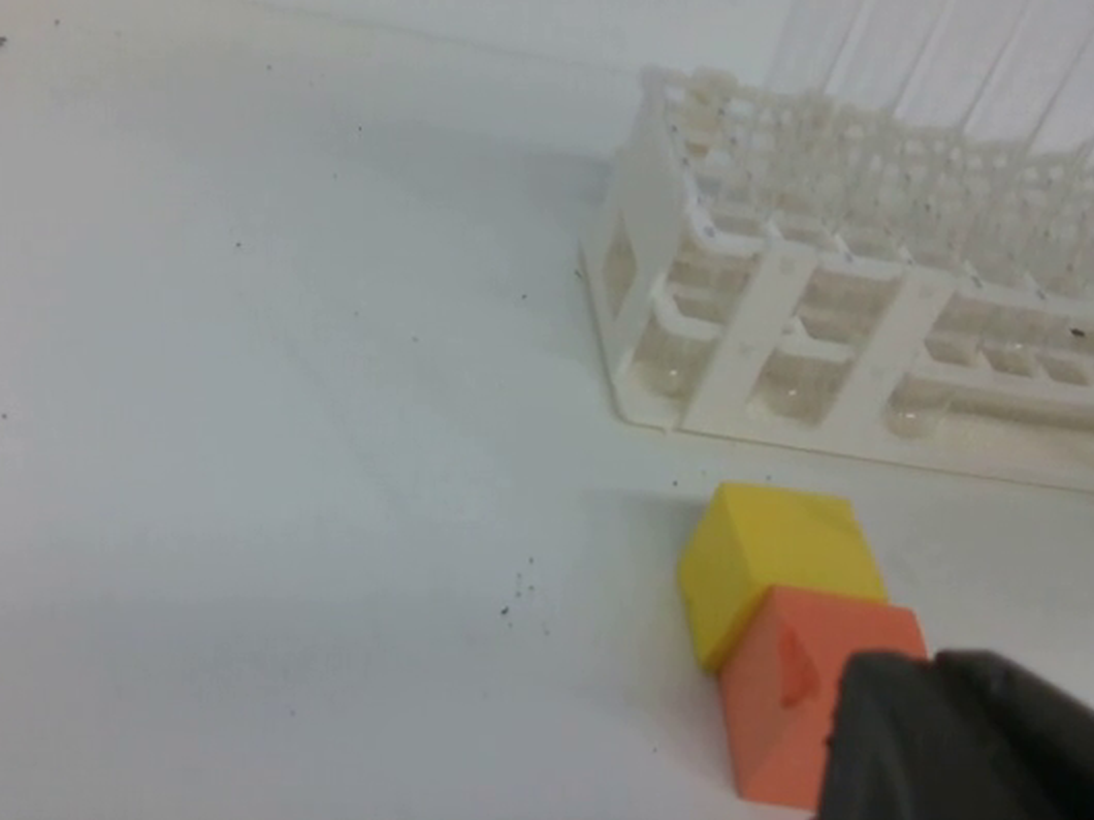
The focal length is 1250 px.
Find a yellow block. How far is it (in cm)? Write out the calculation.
Location: (762, 535)
Opposite edges: (682, 592), (856, 522)
Apparent span = √((856 − 682)² + (592 − 522)²) = 188 px
True span ≈ 5.0 cm
Depth = focal length × true span ÷ apparent span = 1250 × 5.0 ÷ 188 = 33.2 cm
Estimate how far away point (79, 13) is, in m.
0.56
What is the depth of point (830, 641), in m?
0.29
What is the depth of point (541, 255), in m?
0.48
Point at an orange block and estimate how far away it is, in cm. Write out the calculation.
Location: (781, 674)
Opposite edges: (735, 776), (862, 601)
Apparent span = √((862 − 735)² + (776 − 601)²) = 216 px
True span ≈ 5.2 cm
Depth = focal length × true span ÷ apparent span = 1250 × 5.2 ÷ 216 = 30.1 cm
